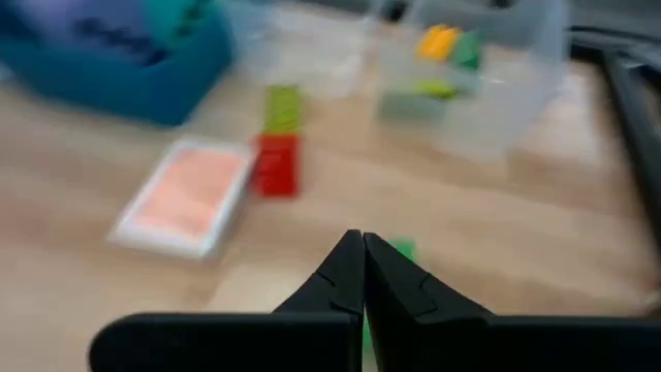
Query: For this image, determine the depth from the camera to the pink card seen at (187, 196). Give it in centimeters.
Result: About 23.6 centimeters.
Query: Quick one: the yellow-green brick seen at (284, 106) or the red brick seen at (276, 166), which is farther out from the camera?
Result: The yellow-green brick.
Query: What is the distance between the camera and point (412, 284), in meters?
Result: About 0.069 meters.
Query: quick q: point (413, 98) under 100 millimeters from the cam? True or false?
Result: False.
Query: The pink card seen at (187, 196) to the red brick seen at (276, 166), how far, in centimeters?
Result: About 6.5 centimeters.
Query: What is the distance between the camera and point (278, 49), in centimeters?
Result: About 38.1 centimeters.
